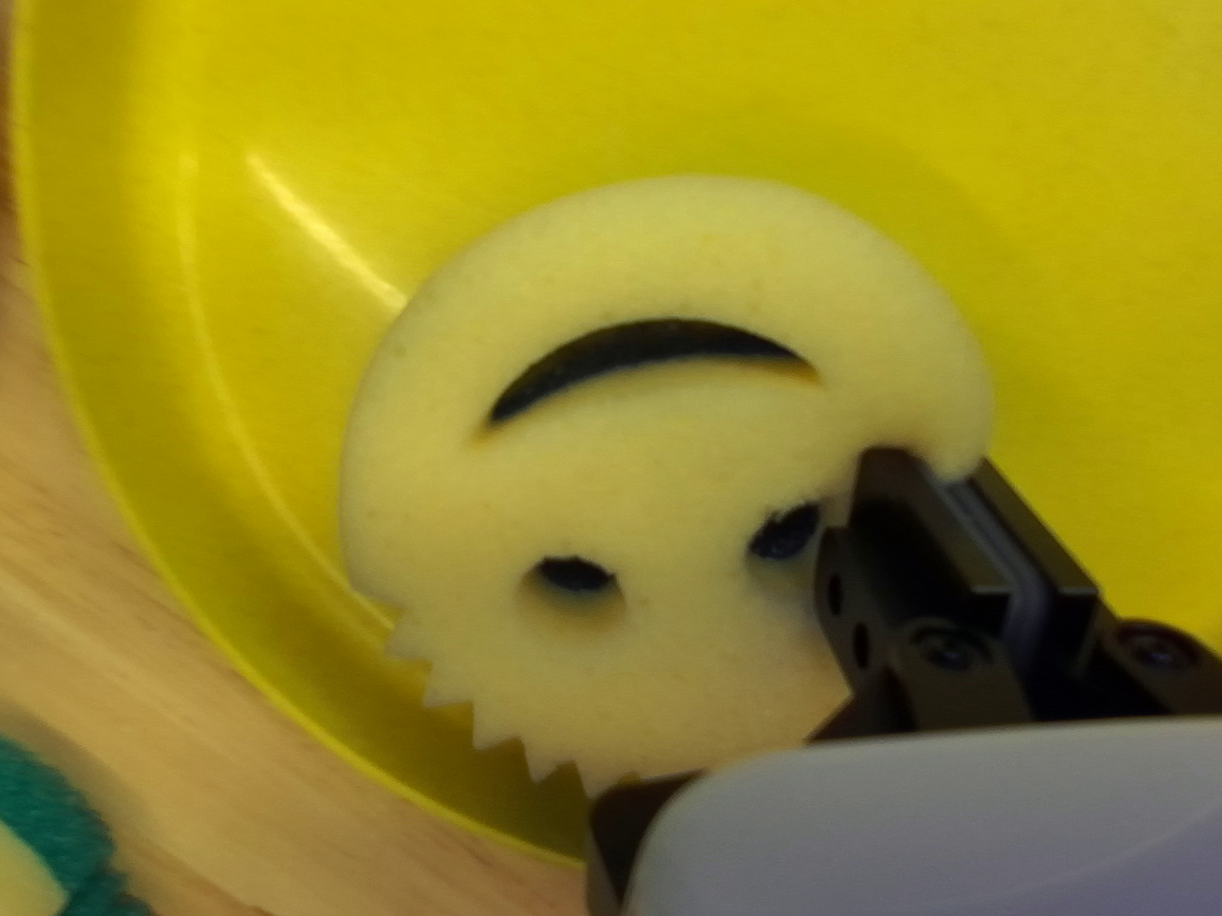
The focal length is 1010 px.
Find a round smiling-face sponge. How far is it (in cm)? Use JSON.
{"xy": [651, 361], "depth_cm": 14.8}
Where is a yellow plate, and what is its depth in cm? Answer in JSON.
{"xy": [1138, 161], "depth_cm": 15.9}
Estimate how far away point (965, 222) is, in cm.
16.6
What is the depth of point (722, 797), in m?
0.07
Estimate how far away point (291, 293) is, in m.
0.19
